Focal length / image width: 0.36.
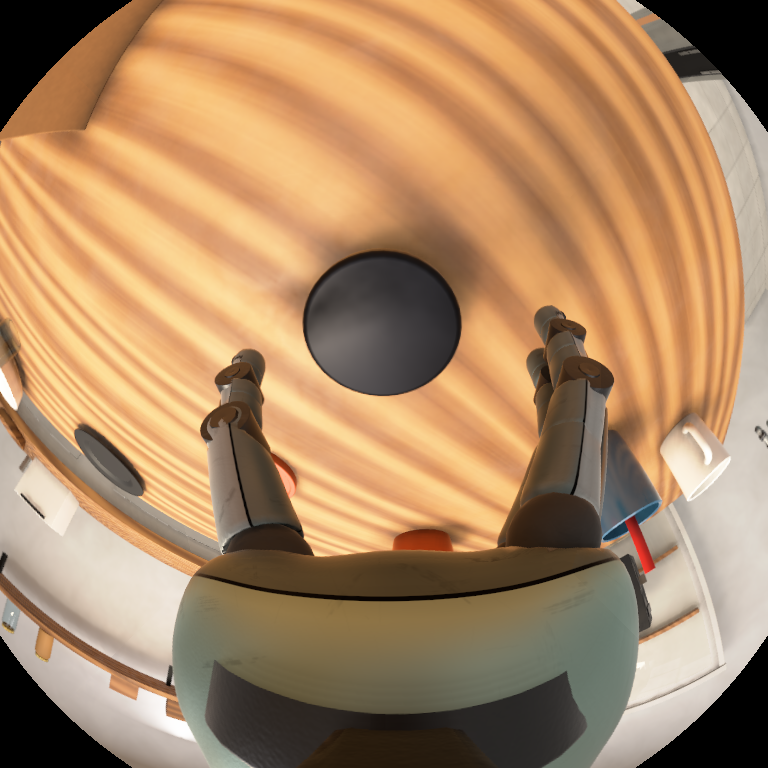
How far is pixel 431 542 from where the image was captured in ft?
1.055

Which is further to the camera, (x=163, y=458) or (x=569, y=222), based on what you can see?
(x=163, y=458)

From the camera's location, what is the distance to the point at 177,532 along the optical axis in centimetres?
79.0

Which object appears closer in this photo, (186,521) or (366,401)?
(366,401)

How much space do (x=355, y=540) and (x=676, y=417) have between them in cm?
50.3

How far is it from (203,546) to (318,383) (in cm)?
115.6

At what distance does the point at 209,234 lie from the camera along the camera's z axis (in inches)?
5.23

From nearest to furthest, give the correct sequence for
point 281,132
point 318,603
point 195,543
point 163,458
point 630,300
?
point 318,603 → point 281,132 → point 630,300 → point 163,458 → point 195,543

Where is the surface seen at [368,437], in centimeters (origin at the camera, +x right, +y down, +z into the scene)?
(-1.3, 4.6, 23.2)

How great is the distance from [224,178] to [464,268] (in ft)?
0.511

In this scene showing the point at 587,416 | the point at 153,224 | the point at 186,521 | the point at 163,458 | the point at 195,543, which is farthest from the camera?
the point at 195,543

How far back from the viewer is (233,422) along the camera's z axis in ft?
0.259

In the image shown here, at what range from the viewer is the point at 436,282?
121 millimetres

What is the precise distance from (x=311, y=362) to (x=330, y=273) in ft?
0.269

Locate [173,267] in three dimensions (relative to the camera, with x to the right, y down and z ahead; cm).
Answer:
(-14.8, -8.2, 14.3)

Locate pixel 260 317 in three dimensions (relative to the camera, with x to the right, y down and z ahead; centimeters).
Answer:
(-8.2, -4.4, 16.9)

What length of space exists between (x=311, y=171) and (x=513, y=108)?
4.76 inches

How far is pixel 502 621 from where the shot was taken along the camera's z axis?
0.021m

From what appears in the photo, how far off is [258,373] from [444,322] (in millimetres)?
93

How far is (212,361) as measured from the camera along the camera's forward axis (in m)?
0.189

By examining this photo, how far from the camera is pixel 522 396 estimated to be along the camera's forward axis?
0.203m

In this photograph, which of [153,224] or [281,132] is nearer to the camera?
[281,132]

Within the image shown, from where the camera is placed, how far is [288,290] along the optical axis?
6.22 inches
